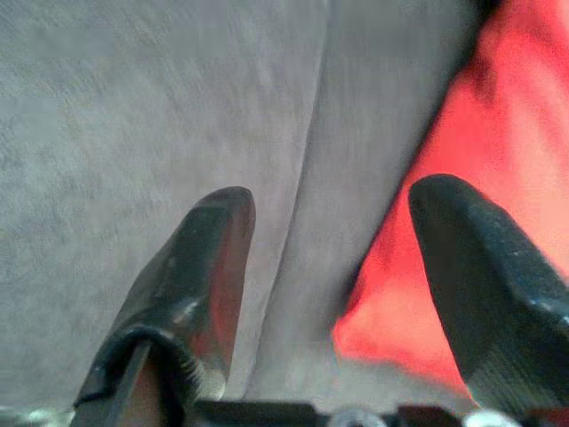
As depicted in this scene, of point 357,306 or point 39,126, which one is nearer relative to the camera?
point 39,126

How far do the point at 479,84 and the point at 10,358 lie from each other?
1.318 feet

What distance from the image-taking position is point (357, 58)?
337 millimetres

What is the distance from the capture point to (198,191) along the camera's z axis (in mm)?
247

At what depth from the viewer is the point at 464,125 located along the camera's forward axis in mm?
293

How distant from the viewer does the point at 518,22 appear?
0.309m

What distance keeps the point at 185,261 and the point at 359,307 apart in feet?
0.707

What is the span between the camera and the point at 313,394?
1.068 ft

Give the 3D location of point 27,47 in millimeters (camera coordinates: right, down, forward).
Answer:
(-146, -88, 203)

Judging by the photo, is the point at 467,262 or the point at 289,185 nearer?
the point at 467,262

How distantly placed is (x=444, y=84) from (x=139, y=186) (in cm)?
30.8

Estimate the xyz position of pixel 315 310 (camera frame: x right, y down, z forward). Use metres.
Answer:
(0.026, 0.092, 0.306)

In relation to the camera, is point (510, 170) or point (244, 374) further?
point (244, 374)

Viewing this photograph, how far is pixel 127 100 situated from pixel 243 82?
0.084 m

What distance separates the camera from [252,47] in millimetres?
275

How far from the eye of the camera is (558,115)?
264 millimetres

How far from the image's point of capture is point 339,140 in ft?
1.034
